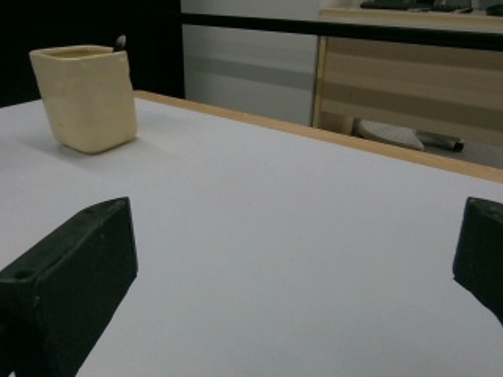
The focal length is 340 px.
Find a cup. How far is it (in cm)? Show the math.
Position in the image: (82, 73)
Endpoints: (45, 104), (132, 91)
Span in the image = √((132 − 45)² + (104 − 91)²) = 88 px
Physical span ≈ 9.7 cm
Distance = focal length × physical span ÷ span in the image = 340 × 9.7 ÷ 88 = 37.5 cm
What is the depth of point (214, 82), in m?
1.765
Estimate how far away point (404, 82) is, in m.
1.343
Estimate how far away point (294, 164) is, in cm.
39.4
